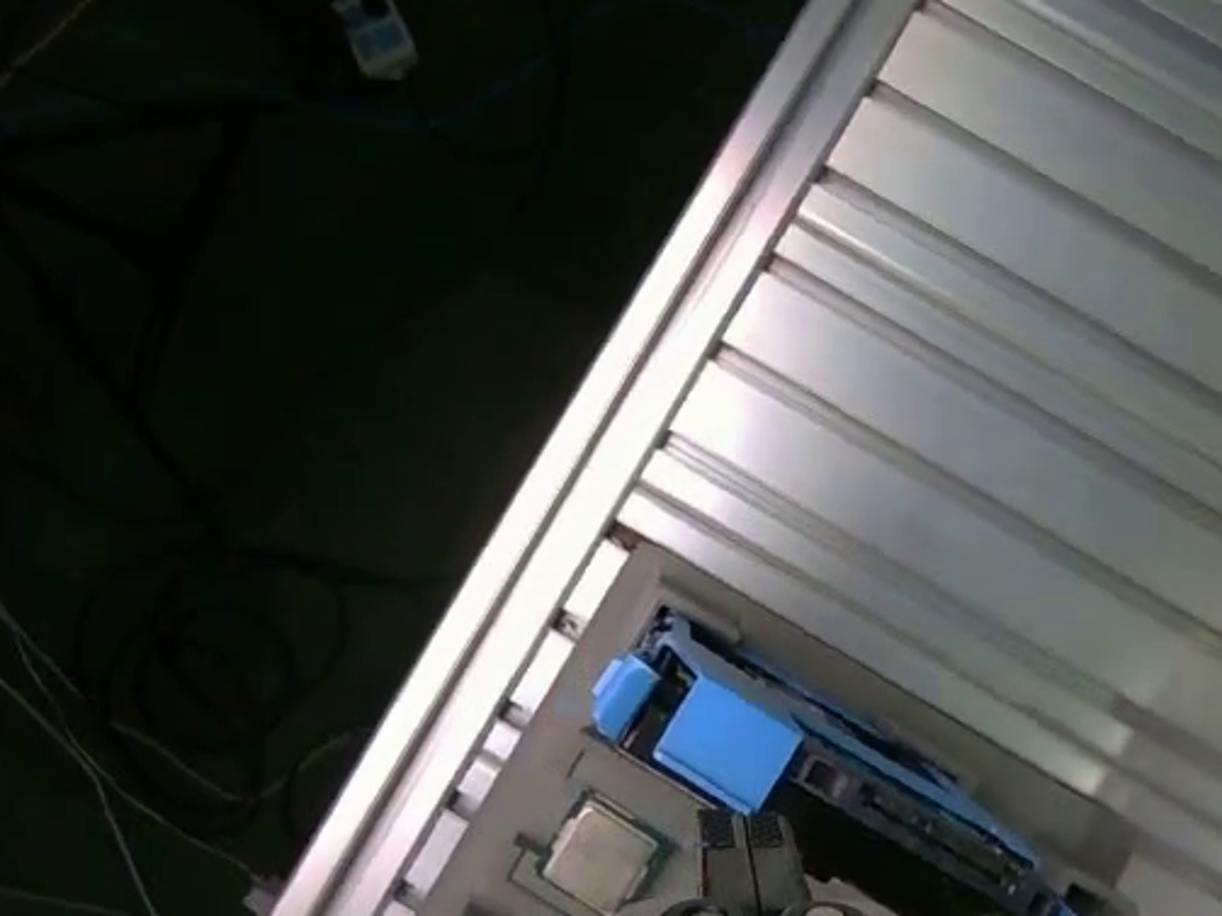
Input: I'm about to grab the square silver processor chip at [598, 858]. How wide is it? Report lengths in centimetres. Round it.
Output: I'd estimate 3 centimetres.
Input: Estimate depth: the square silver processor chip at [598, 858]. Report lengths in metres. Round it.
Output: Around 0.34 metres.
